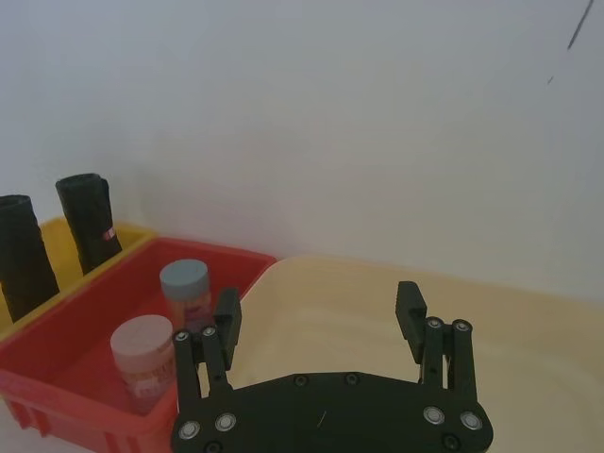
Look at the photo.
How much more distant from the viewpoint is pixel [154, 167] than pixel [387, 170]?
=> 9.1 centimetres
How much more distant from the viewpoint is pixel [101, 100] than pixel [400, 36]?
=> 13.2 centimetres
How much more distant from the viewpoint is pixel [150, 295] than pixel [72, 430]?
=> 19.1 centimetres
